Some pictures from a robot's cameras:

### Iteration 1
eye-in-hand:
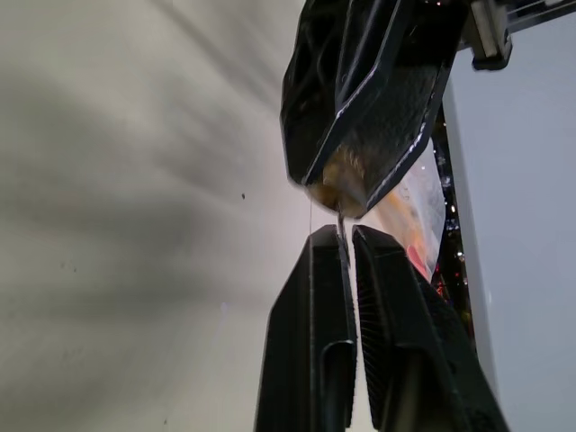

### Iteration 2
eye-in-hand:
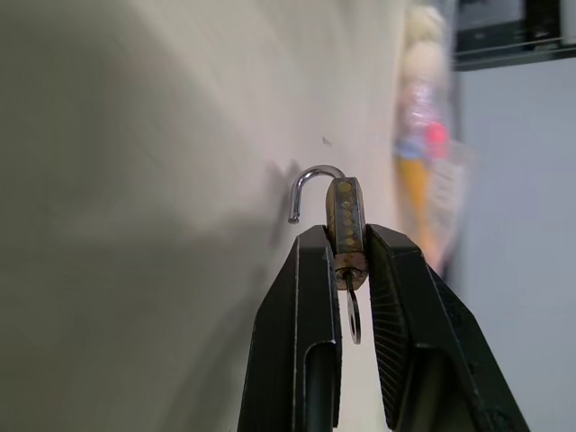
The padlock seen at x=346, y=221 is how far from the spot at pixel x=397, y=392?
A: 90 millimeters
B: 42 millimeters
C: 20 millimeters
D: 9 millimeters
B

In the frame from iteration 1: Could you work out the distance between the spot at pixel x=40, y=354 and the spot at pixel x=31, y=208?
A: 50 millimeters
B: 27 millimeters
A

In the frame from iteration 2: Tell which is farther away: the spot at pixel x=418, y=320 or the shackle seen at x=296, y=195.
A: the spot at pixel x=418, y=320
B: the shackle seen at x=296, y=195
B

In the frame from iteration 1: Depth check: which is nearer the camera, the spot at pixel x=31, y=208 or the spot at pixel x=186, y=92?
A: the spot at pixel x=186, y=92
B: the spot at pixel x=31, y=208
B

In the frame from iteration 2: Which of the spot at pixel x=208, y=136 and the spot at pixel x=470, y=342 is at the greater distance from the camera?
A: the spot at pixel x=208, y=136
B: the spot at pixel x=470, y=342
A

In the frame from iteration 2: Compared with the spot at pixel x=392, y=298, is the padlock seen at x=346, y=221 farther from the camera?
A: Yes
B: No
A

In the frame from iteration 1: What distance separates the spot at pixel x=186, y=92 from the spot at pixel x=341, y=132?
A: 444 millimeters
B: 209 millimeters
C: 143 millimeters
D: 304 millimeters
C

